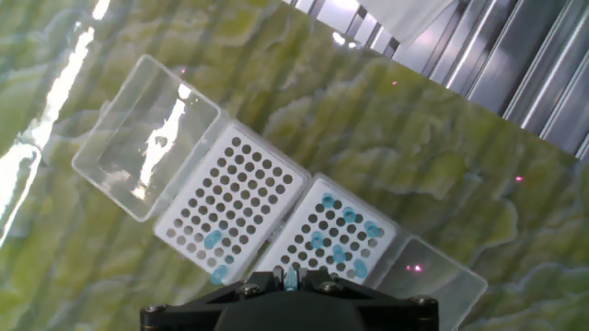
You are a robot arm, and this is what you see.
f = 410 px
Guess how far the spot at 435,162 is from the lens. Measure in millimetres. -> 397 millimetres.
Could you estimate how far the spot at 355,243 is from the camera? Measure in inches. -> 13.6 inches.
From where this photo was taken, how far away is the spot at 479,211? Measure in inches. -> 15.7 inches.
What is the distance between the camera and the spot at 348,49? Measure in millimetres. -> 392 millimetres.
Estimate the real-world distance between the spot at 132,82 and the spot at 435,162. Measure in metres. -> 0.299 metres.
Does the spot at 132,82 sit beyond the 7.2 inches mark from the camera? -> Yes.
